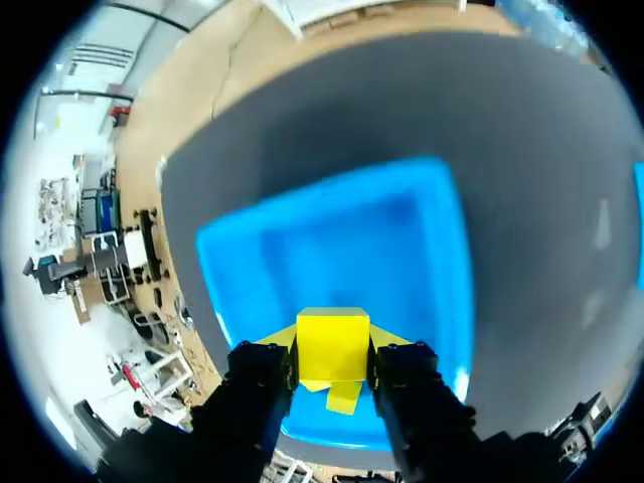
Seen from the camera, the point at (161, 150) lies at a depth of 116.1 centimeters.
Out of the point at (474, 319) and the point at (459, 312), closest to the camera is the point at (459, 312).
Measured from the camera, the farther of the point at (319, 362) and the point at (216, 256) is the point at (216, 256).
Judging by eye, the point at (315, 358) is 9.0 centimeters from the camera.
Taking depth into account, the point at (319, 362) and the point at (315, 358) are 0.3 centimeters apart.
The scene depth at the point at (166, 245) is 142.9 centimeters.
